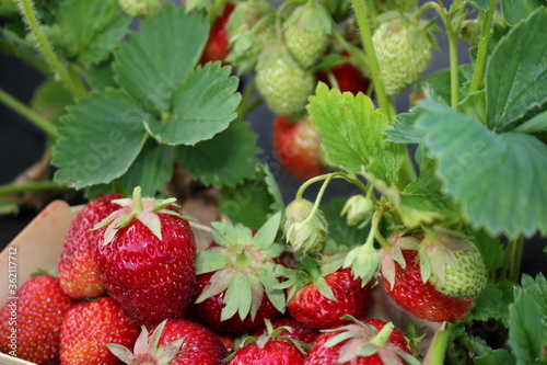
Which of the ripe red strawberry at 148,260 and the green strawberry leaf at 161,56 is at the front, depth-wise?

That's the ripe red strawberry.

How broad is the ripe red strawberry at 148,260?

3.2 cm wide.

Judging by the image, how wide do you think the unripe green strawberry at 402,53 is?

About 2.7 cm.

For a two-finger grasp, how wide is the green strawberry leaf at 161,56?

4.3 cm

